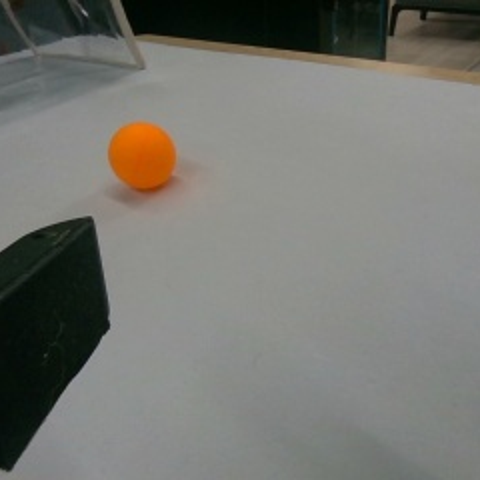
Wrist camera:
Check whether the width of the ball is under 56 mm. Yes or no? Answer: yes
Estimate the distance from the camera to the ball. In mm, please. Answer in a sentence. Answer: In camera coordinates, the ball has a depth of 252 mm.
